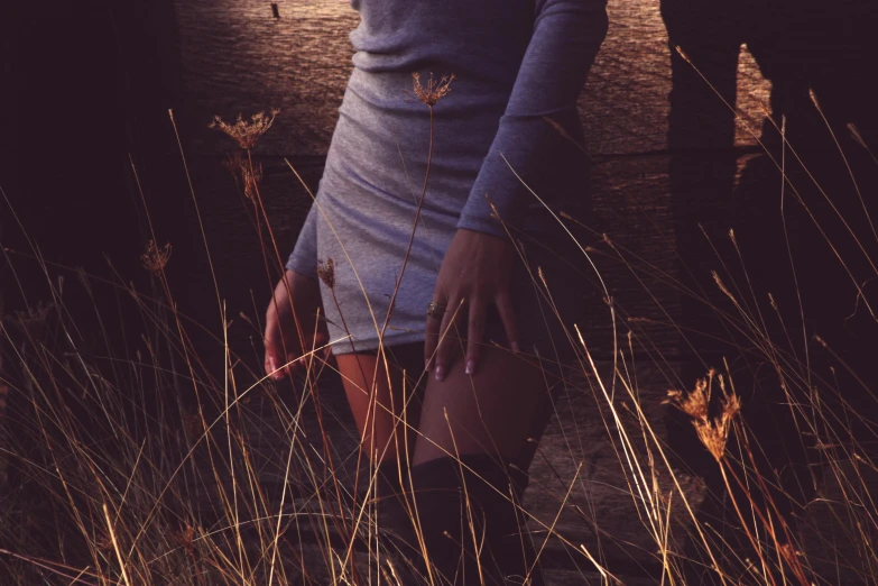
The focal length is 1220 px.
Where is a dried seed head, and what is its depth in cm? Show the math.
Pixel: (703, 415)
Edges: (695, 383), (724, 452)
Size in the image = sqrt((724 - 695)**2 + (452 - 383)**2) = 75 px
Real size ~ 6.5 cm
Depth = focal length * real size / size in the image = 1220 * 6.5 / 75 = 105.7 cm
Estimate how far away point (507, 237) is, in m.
1.536
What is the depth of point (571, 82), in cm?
154.9
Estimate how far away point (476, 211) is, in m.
1.528
